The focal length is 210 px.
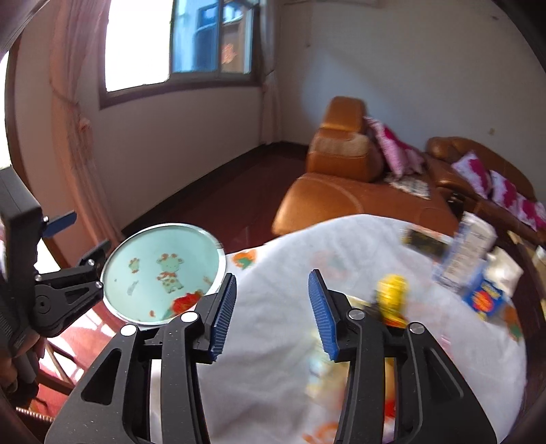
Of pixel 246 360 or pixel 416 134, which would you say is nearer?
pixel 246 360

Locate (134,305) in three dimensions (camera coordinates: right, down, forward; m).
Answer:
(-0.275, 0.165, 0.341)

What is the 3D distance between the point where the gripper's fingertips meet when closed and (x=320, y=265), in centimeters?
19.0

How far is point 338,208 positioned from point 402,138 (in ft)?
6.491

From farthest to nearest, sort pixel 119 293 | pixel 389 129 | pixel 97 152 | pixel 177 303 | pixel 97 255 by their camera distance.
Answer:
pixel 389 129 → pixel 97 152 → pixel 177 303 → pixel 119 293 → pixel 97 255

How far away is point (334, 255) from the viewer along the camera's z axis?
1.053 ft

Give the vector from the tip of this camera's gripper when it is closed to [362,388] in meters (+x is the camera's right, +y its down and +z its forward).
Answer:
(0.025, 0.010, -0.087)

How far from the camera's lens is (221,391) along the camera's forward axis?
148 mm

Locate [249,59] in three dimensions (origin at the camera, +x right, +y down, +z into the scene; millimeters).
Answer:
(-225, -1817, 1794)

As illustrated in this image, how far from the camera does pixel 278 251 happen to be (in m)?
0.321

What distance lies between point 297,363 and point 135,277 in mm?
355

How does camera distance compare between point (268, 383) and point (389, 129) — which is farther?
point (389, 129)

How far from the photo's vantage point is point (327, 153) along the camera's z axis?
1.116 metres

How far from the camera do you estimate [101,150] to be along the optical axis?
817 mm

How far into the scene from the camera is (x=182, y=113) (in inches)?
50.28

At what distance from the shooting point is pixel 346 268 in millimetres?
301

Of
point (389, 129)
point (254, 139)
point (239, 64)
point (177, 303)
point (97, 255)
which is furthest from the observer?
point (254, 139)

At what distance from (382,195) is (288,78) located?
2.044 meters

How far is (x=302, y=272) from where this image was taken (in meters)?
0.291

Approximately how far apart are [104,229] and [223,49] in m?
1.771

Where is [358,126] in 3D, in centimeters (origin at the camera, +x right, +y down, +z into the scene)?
(57.2, -63.2, 116.9)

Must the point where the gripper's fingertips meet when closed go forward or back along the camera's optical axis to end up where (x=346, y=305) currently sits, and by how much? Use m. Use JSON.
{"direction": "back", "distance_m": 0.045}

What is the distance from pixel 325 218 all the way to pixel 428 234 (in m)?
0.537

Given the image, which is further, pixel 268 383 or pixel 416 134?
pixel 416 134

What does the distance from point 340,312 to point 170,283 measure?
0.467 m

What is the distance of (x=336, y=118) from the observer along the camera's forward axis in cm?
124.8

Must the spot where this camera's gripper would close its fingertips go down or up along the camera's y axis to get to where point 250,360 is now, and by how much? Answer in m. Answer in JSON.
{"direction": "down", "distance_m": 0.103}
